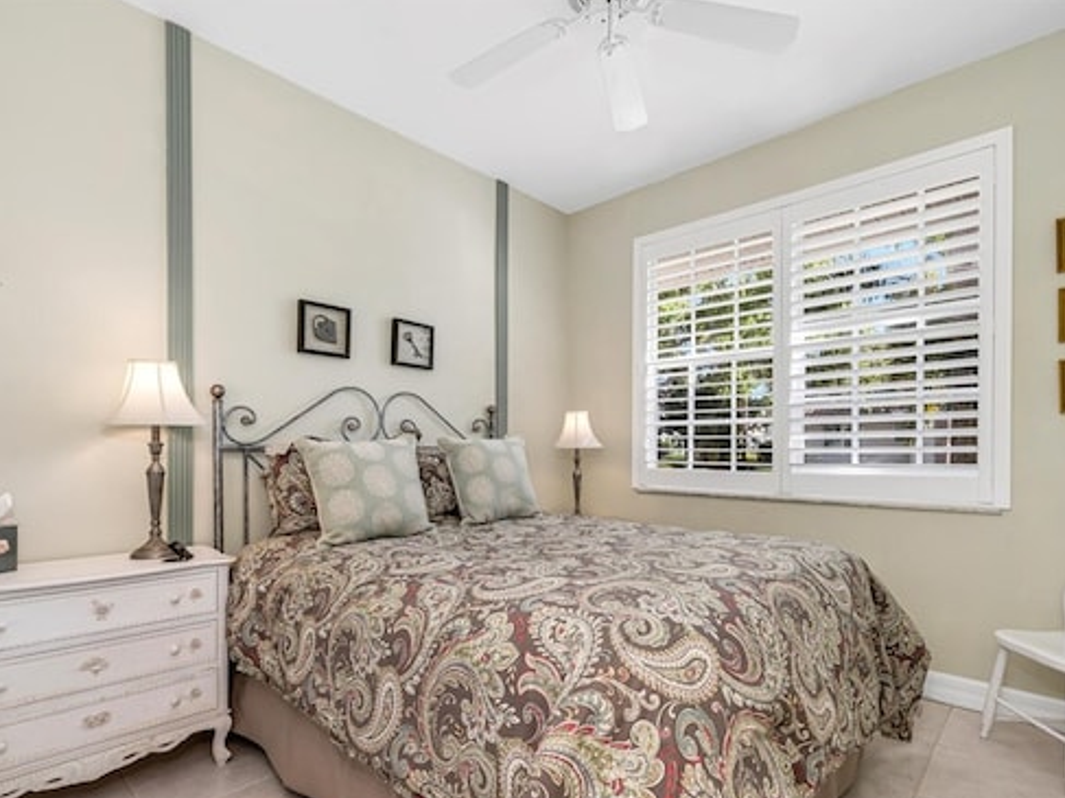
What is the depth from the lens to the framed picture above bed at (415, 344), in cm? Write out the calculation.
Edge pixels: (412, 320), (412, 368)
True size across the line of sight: about 26.4 cm
Apparent size = 368 - 320 = 48 px
Focal length: about 570 px
Distance from the camera = focal length * true size / apparent size = 570 * 26.4 / 48 = 313.5 cm
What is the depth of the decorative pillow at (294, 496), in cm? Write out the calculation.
Edge pixels: (289, 444), (301, 532)
True size across the line of sight: about 35.8 cm
Apparent size = sqrt((301 - 289)^2 + (532 - 444)^2) = 89 px
Distance from the camera = focal length * true size / apparent size = 570 * 35.8 / 89 = 229.3 cm
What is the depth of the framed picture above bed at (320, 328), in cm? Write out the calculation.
Edge pixels: (324, 302), (324, 357)
True size across the line of sight: about 25.9 cm
Apparent size = 357 - 302 = 55 px
Distance from the camera = focal length * true size / apparent size = 570 * 25.9 / 55 = 268.4 cm
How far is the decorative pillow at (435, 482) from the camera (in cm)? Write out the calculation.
Edge pixels: (427, 445), (445, 518)
True size across the line of sight: about 35.9 cm
Apparent size = sqrt((445 - 427)^2 + (518 - 445)^2) = 75 px
Distance from the camera = focal length * true size / apparent size = 570 * 35.9 / 75 = 272.8 cm
